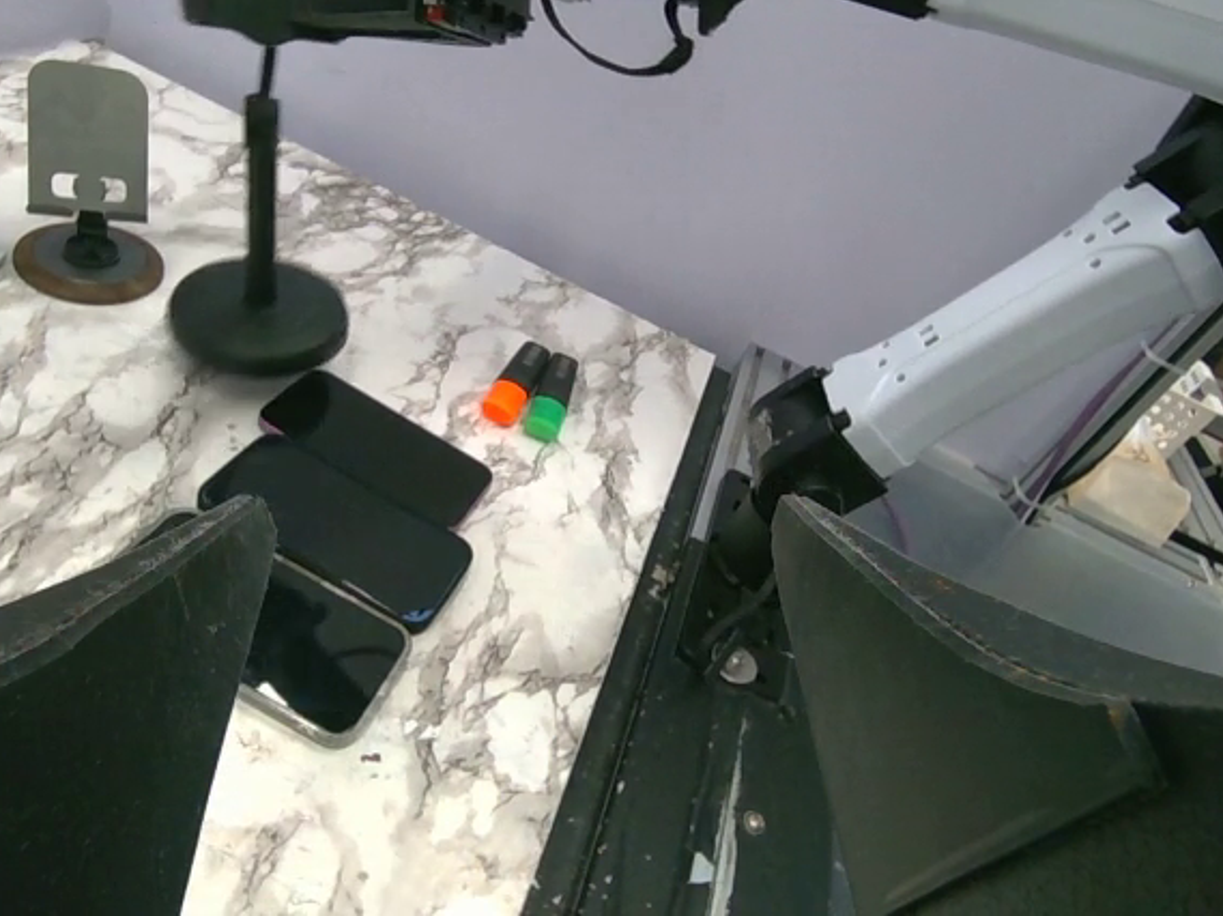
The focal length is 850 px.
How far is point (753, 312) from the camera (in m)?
0.813
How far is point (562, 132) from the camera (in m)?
0.783
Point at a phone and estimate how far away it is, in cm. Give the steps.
Location: (368, 441)
Endpoints: (281, 393), (475, 500)
Apparent span = sqrt((475 - 281)**2 + (500 - 393)**2) = 222 px
Physical span ~ 14.6 cm
Depth = focal length * physical span / apparent span = 850 * 14.6 / 222 = 55.9 cm
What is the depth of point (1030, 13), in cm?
34.0
